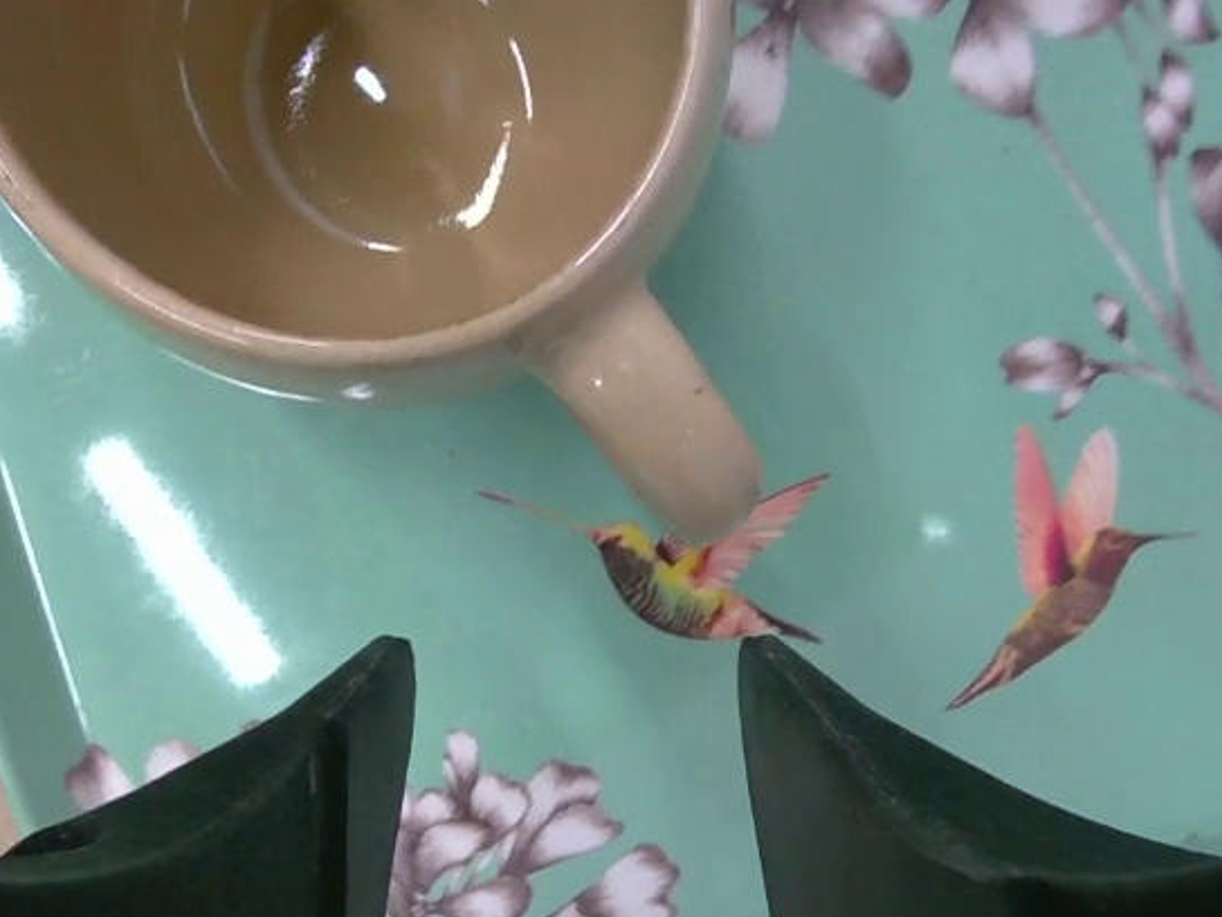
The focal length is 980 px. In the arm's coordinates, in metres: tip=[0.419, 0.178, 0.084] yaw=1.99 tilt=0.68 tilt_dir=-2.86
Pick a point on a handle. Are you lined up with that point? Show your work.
Handle: pixel (625, 374)
Spot straight below the gripper: (546, 555)
Gap right in the picture ≈ 0.005 m
Gap up in the picture ≈ 0.043 m
Picture right, in the arm's axes = (cos(yaw), sin(yaw)) = (cos(1.99), sin(1.99)) = (-0.407, 0.913)
Picture up, in the arm's axes = (-sin(yaw), cos(yaw)) = (-0.913, -0.407)
Move = gap right * picture right + gap up * picture up = 0.005 * (-0.407, 0.913) + 0.043 * (-0.913, -0.407) = (-0.041, -0.013) m
Goal = tip + move = (0.419, 0.178) + (-0.041, -0.013) = (0.378, 0.165) m
Distance to move = sqrt((-0.041)^2 + (-0.013)^2) = 0.043 m
Lined up (within 0.02 m)? 0.043 >= 0.02, so no
